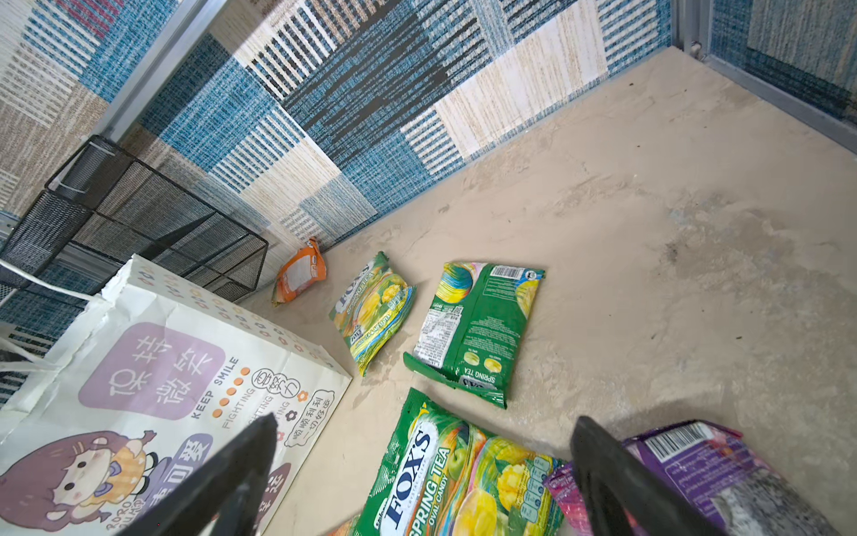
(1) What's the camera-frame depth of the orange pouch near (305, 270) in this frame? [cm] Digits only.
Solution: 62.2
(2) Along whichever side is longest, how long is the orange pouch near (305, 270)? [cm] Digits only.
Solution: 14.1
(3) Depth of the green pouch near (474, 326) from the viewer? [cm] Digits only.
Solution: 33.3
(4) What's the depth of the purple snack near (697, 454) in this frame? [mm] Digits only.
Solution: 184
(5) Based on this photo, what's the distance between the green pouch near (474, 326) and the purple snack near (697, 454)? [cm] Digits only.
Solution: 19.1
